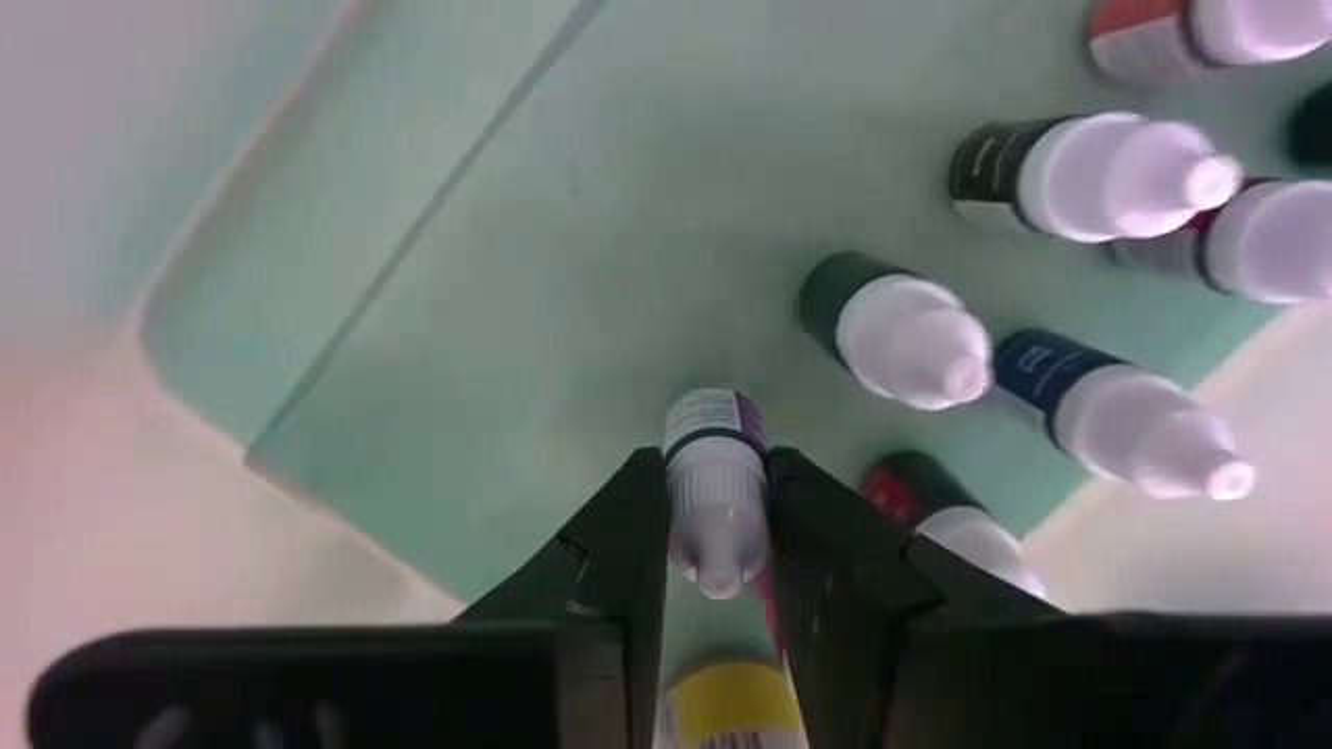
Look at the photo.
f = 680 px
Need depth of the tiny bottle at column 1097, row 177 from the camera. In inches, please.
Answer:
3.4 in
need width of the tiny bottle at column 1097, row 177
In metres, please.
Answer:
0.017 m
